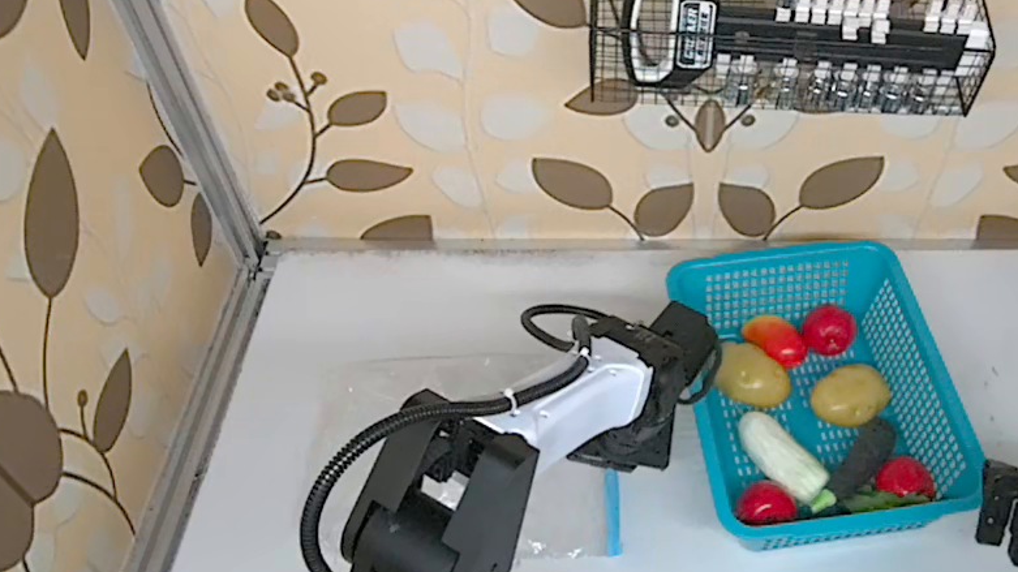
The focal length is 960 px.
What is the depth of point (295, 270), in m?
1.226
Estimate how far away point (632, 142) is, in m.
1.137
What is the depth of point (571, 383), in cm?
67.2
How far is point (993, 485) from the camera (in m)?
0.714
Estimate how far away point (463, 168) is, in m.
1.168
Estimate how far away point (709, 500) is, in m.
0.887
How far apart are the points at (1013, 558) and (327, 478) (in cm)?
49.4
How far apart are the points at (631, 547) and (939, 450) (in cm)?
32.3
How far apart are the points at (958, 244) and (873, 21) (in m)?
0.489
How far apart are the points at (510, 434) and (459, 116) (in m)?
0.618
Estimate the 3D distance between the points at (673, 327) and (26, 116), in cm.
59.7
